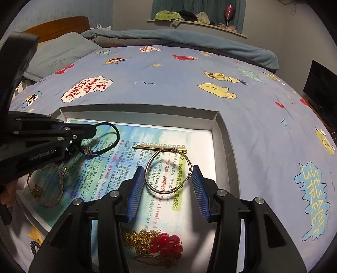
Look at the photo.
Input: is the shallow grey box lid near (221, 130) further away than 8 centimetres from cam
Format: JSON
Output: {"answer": true}
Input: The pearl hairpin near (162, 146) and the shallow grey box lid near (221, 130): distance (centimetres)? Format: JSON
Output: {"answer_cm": 7.5}
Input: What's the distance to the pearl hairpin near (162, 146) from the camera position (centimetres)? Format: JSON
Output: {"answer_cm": 16.3}
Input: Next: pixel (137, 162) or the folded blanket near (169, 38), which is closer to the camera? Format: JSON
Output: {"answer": "pixel (137, 162)"}
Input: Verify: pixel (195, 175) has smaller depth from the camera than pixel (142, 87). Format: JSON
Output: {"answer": true}
